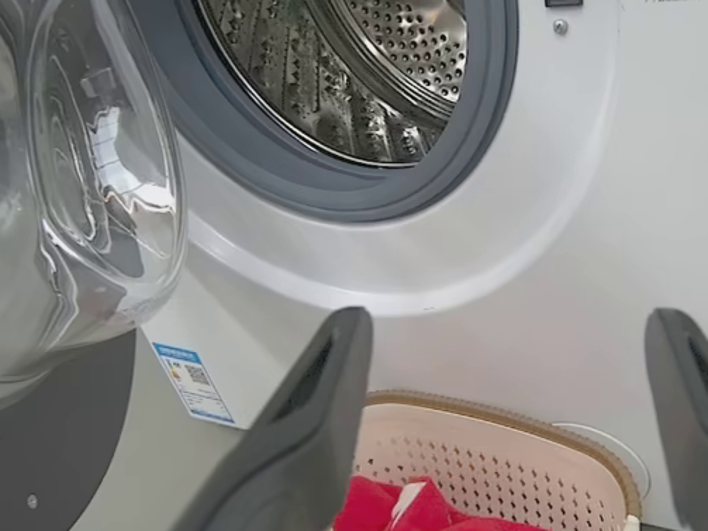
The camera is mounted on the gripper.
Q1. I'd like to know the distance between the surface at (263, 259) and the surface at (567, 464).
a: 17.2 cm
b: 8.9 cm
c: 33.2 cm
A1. c: 33.2 cm

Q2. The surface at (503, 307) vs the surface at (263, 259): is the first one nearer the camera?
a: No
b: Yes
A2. b: Yes

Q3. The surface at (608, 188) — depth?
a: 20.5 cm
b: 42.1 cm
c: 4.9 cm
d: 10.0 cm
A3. b: 42.1 cm

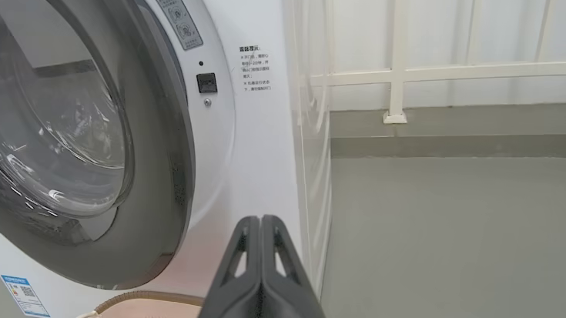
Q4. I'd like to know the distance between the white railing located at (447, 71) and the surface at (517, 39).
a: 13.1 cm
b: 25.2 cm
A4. b: 25.2 cm

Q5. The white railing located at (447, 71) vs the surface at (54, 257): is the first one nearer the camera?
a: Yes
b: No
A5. b: No

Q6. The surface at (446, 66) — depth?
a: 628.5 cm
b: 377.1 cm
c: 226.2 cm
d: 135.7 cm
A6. d: 135.7 cm

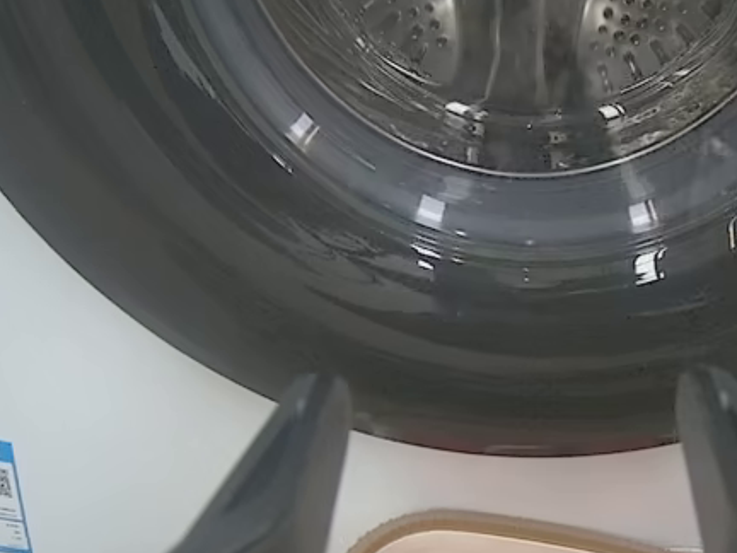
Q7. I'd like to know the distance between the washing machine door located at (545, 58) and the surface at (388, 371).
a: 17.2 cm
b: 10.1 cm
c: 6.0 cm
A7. a: 17.2 cm

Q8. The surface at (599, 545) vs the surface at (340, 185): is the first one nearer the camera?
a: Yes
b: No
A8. b: No

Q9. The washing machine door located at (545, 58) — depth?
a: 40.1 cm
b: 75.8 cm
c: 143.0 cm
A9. a: 40.1 cm

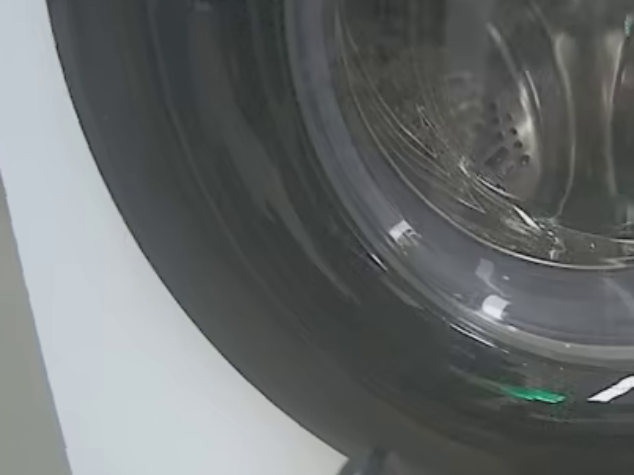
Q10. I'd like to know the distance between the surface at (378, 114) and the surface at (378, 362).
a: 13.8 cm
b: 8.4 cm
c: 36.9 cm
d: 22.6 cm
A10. a: 13.8 cm

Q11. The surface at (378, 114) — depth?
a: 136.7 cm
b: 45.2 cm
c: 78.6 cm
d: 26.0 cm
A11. b: 45.2 cm

